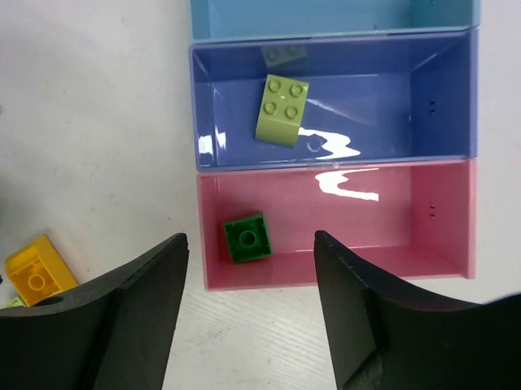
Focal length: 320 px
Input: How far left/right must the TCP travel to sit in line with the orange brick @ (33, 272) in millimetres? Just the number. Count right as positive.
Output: -177
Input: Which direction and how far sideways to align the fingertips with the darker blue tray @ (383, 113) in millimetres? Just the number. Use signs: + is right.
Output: +103
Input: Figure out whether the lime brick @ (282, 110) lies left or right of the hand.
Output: right
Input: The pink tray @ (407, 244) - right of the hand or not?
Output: Yes
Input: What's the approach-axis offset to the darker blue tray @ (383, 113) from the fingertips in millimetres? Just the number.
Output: 135
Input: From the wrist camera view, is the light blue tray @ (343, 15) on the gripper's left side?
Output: No
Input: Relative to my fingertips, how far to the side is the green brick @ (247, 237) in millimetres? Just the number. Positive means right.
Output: -5
